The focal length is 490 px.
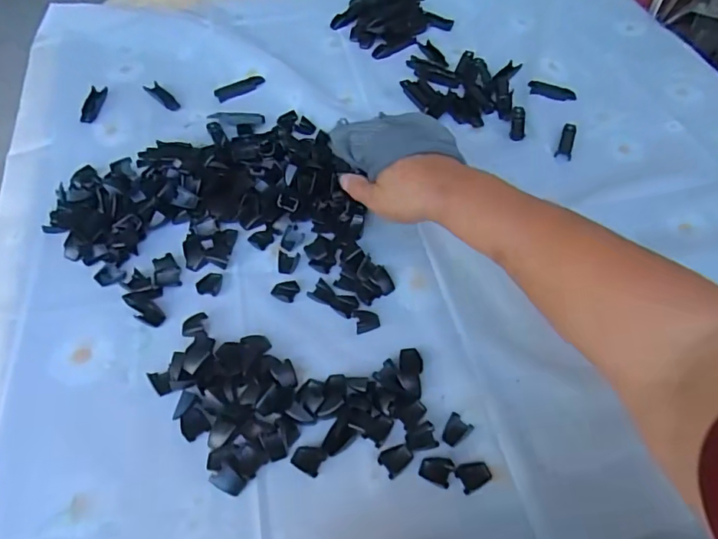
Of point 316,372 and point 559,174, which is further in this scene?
point 559,174

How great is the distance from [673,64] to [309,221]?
556 millimetres

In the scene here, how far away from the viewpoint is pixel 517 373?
390 millimetres

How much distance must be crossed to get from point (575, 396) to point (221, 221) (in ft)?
1.190

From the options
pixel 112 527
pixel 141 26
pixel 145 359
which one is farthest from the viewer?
pixel 141 26

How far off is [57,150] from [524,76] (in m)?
0.564

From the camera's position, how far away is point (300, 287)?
45.3 centimetres

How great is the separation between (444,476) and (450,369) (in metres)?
0.084

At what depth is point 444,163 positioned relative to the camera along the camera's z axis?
1.274ft

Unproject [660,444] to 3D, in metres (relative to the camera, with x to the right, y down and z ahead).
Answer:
(0.169, 0.098, 0.265)

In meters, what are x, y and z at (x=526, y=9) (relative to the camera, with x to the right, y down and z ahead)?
(0.260, -0.403, 0.746)

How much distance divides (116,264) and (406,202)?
282 millimetres

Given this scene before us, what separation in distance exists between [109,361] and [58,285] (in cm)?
10.2

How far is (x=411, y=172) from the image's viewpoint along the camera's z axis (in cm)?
39.5

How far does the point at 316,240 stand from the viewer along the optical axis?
0.477 m

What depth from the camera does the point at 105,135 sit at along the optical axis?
0.605 m

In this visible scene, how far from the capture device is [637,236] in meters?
0.486

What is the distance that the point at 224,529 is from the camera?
1.126 feet

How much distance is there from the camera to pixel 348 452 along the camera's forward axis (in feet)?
1.195

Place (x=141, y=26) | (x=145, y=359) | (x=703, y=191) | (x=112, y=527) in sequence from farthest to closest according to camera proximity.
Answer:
(x=141, y=26) → (x=703, y=191) → (x=145, y=359) → (x=112, y=527)

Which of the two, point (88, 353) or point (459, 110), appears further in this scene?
point (459, 110)

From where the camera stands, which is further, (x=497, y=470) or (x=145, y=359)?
(x=145, y=359)

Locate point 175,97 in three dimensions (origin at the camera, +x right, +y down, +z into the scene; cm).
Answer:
(-22.9, -21.6, 63.5)
